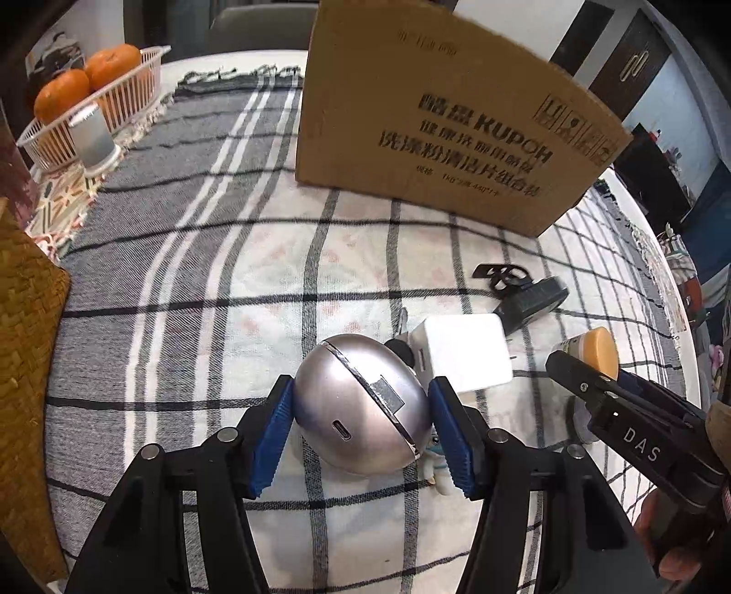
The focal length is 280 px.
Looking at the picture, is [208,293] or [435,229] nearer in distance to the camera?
[208,293]

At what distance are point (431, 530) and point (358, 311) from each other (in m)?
0.139

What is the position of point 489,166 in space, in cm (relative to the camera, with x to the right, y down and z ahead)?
(8.8, -10.0, 16.2)

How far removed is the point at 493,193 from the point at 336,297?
14.4 centimetres

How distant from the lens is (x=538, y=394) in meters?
0.170

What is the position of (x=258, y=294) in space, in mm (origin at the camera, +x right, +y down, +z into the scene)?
(-60, -9, 156)

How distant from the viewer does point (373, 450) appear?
0.096 m

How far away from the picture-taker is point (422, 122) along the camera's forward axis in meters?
0.138

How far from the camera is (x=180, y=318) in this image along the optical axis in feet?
0.455

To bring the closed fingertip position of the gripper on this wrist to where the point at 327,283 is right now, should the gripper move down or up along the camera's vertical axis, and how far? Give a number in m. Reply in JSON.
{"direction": "up", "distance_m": 0.051}

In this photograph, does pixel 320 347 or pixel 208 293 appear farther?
pixel 208 293

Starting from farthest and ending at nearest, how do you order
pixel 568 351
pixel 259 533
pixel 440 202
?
pixel 440 202 → pixel 568 351 → pixel 259 533

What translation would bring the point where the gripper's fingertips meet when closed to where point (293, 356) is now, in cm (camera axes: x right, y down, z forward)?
(-3.7, -1.0, 1.6)

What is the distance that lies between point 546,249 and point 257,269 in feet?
0.867

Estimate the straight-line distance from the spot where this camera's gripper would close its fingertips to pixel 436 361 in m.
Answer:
0.040

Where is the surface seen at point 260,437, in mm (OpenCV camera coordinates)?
(-32, 40, 77)

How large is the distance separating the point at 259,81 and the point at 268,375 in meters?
0.383

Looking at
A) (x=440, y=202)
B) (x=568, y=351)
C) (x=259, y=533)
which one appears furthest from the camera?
(x=440, y=202)

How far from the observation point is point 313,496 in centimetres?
11.9

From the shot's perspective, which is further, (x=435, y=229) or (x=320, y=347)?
(x=435, y=229)

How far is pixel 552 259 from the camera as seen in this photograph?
0.234m

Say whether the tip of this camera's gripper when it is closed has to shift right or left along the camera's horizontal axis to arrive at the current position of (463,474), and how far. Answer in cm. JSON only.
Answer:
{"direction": "right", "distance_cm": 3.0}

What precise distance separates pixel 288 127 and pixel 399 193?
140 millimetres

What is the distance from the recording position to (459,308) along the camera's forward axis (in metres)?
0.182

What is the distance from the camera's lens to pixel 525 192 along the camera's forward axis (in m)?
0.179

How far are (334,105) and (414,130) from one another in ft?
0.167

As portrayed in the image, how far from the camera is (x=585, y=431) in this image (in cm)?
14.5
